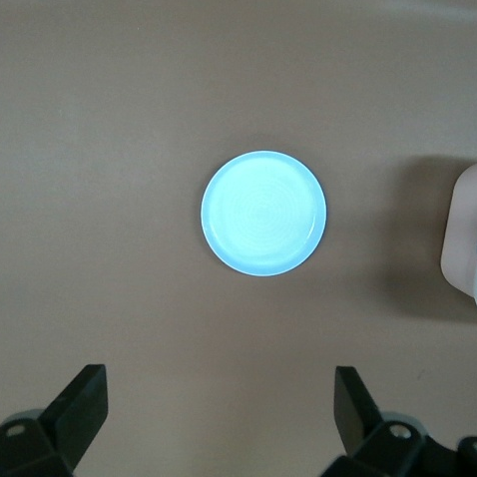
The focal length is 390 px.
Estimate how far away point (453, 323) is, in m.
0.627
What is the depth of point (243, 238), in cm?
59.3
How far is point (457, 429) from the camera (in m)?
0.654
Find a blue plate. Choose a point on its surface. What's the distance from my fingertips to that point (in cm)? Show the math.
Where the fingertips would meet: pixel (220, 388), depth ~ 16.4 cm
Blue plate: pixel (264, 202), depth ~ 58.6 cm
Forward = object depth - fingertip depth = 58.6 - 16.4 = 42.2 cm
Right of the fingertips ~ 4.1 cm
Down from the fingertips ~ -12.2 cm
Total distance = sqrt(forward**2 + right**2 + down**2) = sqrt(42.2**2 + 4.1**2 + (-12.2)**2) = 44.1 cm
